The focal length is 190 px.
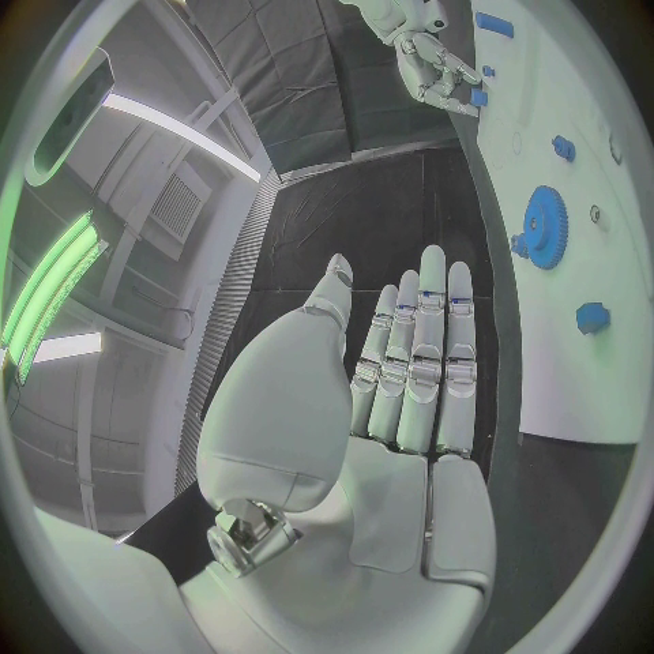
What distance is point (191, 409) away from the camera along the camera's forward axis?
1147mm

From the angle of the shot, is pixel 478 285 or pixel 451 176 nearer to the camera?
pixel 478 285

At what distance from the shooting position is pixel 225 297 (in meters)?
1.27

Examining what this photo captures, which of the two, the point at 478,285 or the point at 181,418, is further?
the point at 181,418

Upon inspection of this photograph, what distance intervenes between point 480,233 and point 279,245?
108.5cm

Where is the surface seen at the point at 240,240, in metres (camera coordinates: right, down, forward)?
(-0.765, -0.597, 1.401)

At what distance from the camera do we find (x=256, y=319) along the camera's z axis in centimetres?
101.7

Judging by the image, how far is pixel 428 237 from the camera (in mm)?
693

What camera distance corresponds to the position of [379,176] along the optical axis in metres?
0.90

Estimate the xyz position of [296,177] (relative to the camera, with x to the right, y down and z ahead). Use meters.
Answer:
(-0.267, -0.943, 1.257)

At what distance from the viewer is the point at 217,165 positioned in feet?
5.70

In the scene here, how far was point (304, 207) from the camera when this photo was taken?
1095 mm

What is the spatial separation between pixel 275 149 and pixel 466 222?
122.5cm

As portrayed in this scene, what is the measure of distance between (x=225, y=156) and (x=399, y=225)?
1.57 metres

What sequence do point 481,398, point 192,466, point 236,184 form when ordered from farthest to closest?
point 236,184 > point 192,466 > point 481,398

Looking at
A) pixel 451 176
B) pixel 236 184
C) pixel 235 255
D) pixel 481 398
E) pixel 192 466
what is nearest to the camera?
pixel 481 398

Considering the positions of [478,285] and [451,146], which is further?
[451,146]

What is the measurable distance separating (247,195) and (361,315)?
1691mm

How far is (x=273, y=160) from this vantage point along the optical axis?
1106 millimetres

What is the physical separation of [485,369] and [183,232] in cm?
254.4

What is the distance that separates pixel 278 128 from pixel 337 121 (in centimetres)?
38.6

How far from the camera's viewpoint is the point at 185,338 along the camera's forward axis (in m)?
1.42

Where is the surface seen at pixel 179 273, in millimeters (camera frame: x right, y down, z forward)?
(-1632, -475, 1575)
